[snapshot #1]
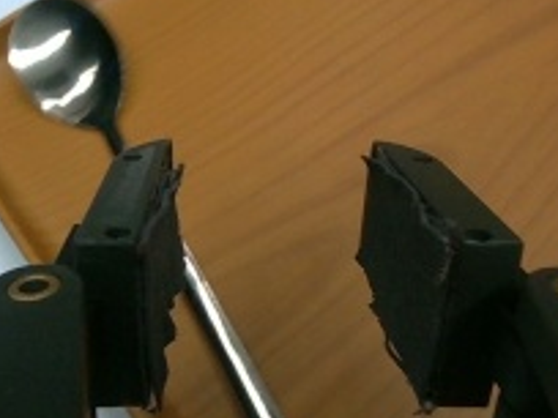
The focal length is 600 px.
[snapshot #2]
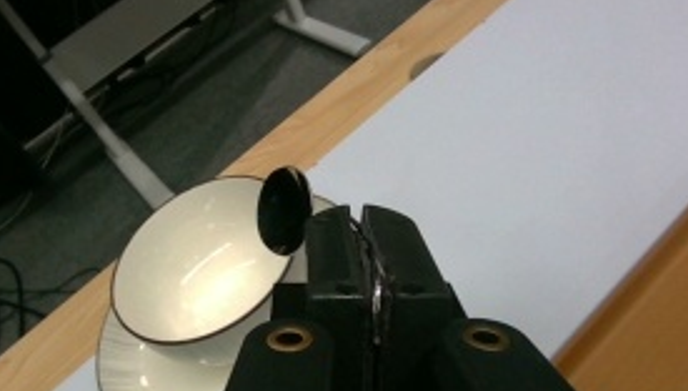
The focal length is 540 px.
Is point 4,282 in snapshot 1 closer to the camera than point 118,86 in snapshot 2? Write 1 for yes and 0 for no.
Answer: 1
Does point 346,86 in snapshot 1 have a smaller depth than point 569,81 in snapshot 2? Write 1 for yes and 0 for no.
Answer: 1
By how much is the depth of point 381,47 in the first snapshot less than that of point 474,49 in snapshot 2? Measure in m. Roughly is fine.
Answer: 0.26 m
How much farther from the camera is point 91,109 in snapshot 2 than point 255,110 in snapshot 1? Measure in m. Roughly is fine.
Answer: 1.39 m
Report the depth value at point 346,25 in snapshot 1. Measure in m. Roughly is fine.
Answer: 0.21 m
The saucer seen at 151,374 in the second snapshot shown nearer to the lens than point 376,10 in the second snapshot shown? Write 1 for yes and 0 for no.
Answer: 1
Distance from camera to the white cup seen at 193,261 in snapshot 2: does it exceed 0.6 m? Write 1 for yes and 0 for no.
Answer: 0
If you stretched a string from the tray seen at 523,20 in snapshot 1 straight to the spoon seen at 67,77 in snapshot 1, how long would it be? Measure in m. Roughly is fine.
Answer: 0.16 m
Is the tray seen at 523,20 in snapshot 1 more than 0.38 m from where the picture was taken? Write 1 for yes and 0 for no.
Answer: 0
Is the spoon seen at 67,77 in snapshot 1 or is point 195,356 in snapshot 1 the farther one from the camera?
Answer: The spoon seen at 67,77 in snapshot 1
